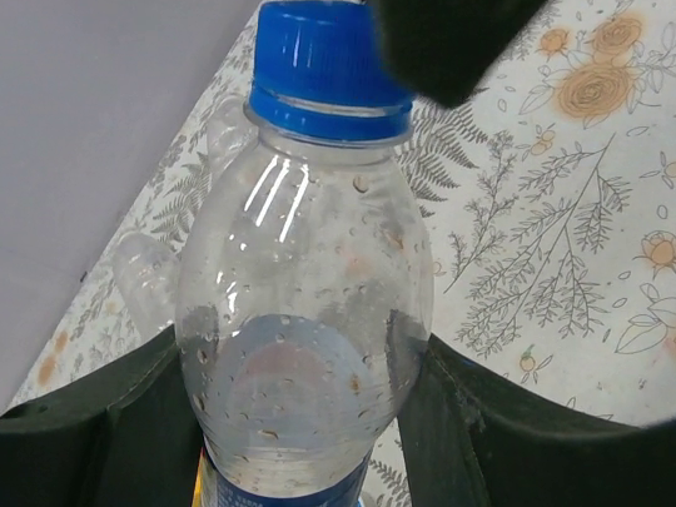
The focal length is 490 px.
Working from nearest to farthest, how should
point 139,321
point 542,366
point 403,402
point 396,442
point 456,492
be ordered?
point 456,492, point 403,402, point 542,366, point 396,442, point 139,321

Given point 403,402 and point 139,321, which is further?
point 139,321

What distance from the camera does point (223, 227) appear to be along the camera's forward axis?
9.5cm

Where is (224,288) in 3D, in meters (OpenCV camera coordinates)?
(-0.022, 0.007, 0.093)

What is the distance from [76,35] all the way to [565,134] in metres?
0.520

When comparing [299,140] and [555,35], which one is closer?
[299,140]

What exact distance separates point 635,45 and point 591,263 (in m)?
0.147

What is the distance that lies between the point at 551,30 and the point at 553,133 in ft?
0.290

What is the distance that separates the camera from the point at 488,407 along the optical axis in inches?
3.08

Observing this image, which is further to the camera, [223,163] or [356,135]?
[223,163]

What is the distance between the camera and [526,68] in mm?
358

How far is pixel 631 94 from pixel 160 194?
0.492 metres

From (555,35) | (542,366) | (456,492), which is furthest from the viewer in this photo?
(555,35)

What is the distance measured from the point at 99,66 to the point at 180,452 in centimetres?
58.5

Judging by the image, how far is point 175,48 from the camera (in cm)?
61.3

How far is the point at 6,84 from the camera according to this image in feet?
1.678

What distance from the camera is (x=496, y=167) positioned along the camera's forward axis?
0.340 metres

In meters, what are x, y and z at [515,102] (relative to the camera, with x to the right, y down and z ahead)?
(0.124, -0.106, 0.353)

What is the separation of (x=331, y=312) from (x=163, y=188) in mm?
559

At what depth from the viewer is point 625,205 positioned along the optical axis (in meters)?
0.283

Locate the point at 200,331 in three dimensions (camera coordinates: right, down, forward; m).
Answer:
(-0.028, 0.016, 0.098)

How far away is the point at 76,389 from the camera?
0.269ft

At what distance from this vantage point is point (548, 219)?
1.002 feet
